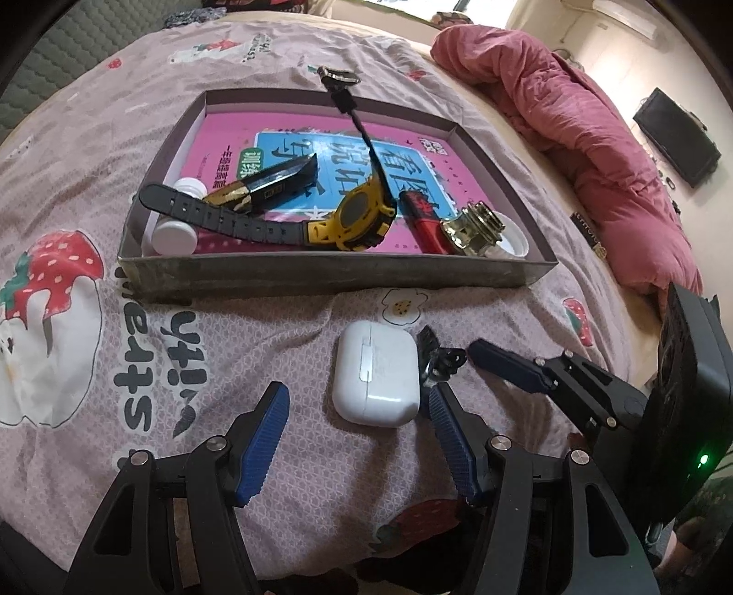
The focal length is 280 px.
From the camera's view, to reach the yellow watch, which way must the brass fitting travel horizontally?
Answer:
Left.
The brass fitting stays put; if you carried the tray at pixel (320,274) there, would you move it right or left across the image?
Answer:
Right.
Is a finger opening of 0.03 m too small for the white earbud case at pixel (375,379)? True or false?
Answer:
True.
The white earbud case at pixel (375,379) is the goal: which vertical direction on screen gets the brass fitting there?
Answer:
Down.
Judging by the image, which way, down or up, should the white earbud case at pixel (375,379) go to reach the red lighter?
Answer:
Up.
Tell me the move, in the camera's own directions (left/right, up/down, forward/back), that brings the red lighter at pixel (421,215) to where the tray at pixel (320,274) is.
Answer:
0.064 m to the left / 0.052 m down / 0.052 m back.
